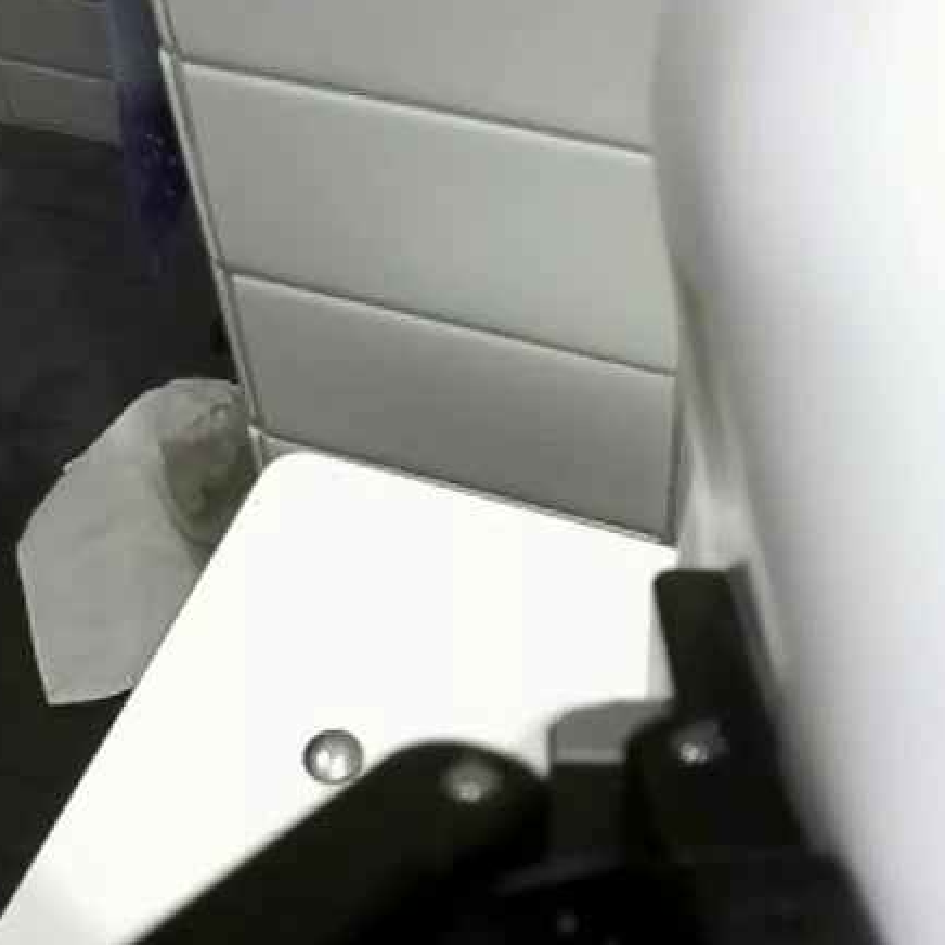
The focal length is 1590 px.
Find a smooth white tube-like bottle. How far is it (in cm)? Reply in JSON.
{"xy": [941, 53], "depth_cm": 9.9}
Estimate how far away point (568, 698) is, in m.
0.400
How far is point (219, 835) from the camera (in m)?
0.385
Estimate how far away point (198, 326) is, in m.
1.196
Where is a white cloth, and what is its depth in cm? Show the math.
Position in the image: (133, 519)
Endpoints: (42, 674), (209, 383)
Size in pixels = sqrt((209 - 42)^2 + (674 - 383)^2) = 336 px
True size ≈ 21.6 cm
Depth = focal length * true size / size in pixels = 1590 * 21.6 / 336 = 102.2 cm
